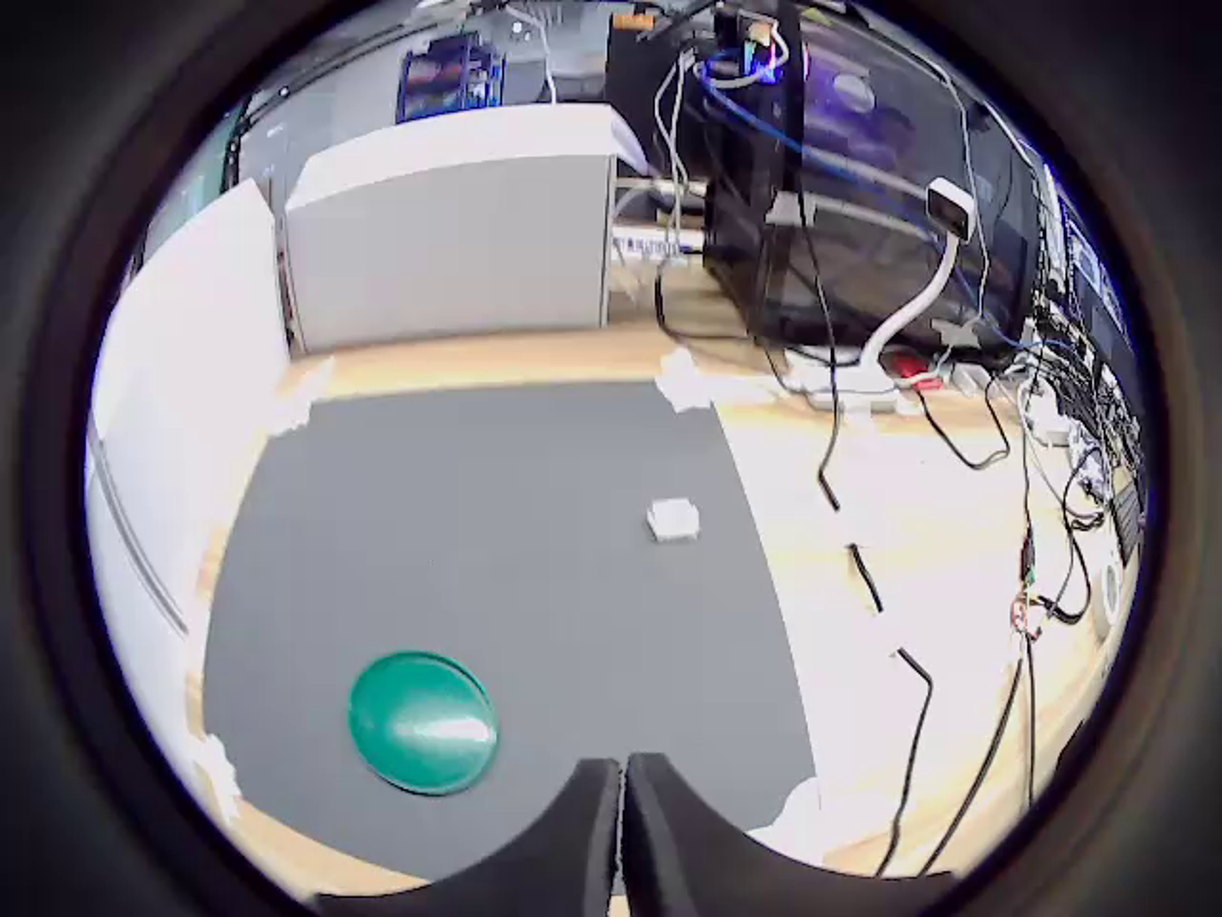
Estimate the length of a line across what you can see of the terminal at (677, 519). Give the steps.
Physical size ≈ 3.1 cm
Endpoints: (646, 521), (697, 518)
Size in pixels = √((697 − 646)² + (521 − 518)²) = 51 px
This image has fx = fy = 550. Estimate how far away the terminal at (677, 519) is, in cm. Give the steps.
Distance from the camera = focal length × physical size / size in pixels = 550 × 3.1 / 51 = 33.4 cm
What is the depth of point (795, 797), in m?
0.205
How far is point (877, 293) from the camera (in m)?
0.460
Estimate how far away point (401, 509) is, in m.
0.333
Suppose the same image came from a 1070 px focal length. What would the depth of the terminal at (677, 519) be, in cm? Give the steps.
Distance from the camera = focal length × physical size / size in pixels = 1070 × 3.1 / 51 = 65.0 cm
